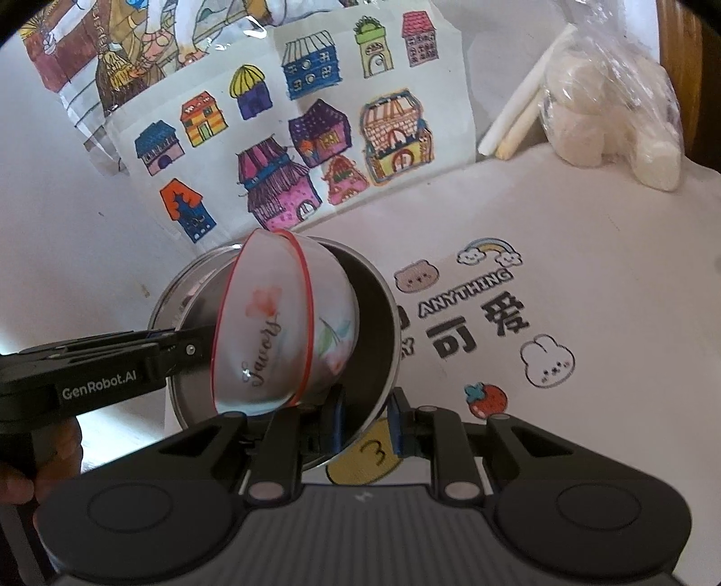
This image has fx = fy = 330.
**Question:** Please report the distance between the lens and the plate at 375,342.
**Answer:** 0.14m

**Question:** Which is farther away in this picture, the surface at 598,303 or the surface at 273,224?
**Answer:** The surface at 273,224

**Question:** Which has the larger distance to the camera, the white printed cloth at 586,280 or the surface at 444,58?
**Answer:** The surface at 444,58

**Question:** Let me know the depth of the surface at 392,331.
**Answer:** 0.13m

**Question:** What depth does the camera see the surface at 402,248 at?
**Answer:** 0.32m

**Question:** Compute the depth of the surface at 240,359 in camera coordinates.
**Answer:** 0.10m

